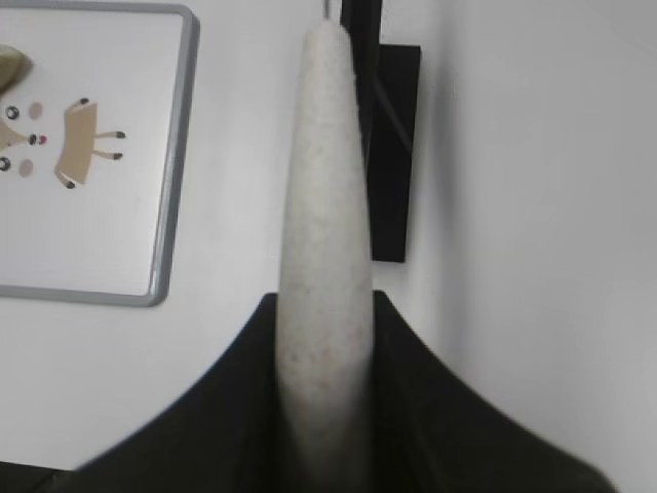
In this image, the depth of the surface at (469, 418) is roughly 0.07 meters.
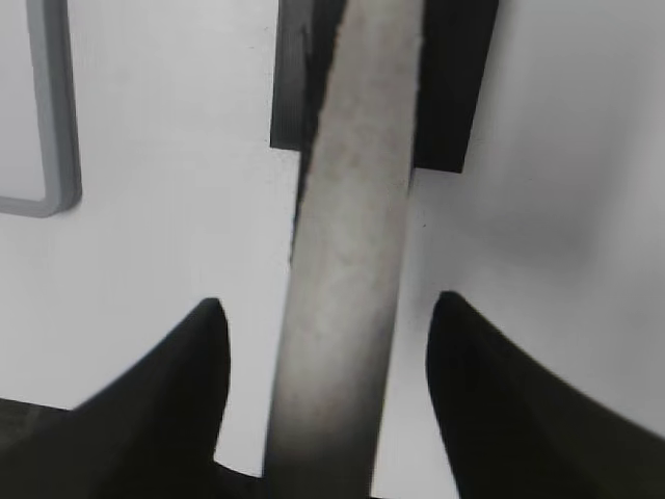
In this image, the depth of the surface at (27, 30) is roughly 0.20 meters.
